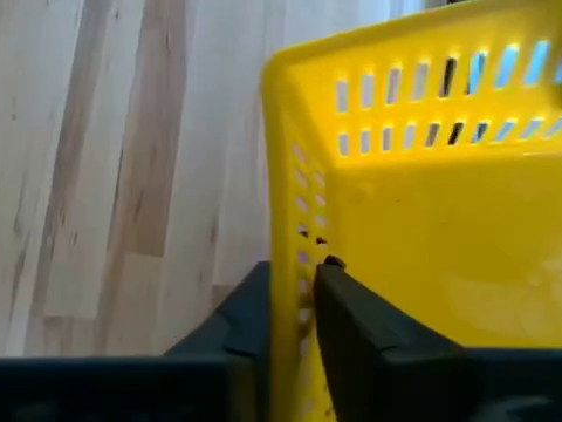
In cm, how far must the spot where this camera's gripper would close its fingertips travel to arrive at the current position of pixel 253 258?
23.7

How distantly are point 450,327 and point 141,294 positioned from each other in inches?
8.95

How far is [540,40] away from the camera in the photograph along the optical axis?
0.11 meters

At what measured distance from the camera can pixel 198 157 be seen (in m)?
0.32

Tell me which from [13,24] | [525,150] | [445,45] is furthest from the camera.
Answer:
[13,24]

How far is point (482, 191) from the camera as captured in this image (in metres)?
0.15

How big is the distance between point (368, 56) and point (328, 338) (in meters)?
0.07

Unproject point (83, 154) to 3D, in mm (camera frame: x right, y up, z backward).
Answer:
(-150, 43, -279)

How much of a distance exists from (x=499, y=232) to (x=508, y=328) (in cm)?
3.6

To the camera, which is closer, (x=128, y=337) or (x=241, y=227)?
(x=128, y=337)

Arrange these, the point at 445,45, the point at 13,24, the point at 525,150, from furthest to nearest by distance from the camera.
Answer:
the point at 13,24
the point at 525,150
the point at 445,45

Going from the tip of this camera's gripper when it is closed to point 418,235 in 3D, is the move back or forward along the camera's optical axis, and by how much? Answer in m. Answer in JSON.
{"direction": "forward", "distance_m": 0.045}

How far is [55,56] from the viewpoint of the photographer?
274mm

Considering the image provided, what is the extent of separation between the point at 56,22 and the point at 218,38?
0.13 meters

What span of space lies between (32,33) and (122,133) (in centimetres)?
9.4

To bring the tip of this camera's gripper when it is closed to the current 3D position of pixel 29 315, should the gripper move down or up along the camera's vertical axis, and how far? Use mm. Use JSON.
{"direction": "down", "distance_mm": 54}

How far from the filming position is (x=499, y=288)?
14.8 cm

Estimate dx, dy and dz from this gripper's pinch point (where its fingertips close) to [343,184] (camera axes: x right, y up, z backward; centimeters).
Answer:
(2.2, 3.0, -5.1)

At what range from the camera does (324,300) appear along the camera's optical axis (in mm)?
89

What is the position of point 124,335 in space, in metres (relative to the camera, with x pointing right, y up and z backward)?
(-0.120, -0.096, -0.283)

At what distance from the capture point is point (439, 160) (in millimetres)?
158

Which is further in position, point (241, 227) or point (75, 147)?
point (241, 227)

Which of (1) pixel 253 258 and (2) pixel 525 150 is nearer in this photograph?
(2) pixel 525 150

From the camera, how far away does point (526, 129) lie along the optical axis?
14.4 cm

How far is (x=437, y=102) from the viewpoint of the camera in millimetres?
128

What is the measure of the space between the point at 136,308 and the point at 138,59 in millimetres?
202

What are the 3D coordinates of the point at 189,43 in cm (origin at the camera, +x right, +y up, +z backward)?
(-8.1, 14.6, -32.8)
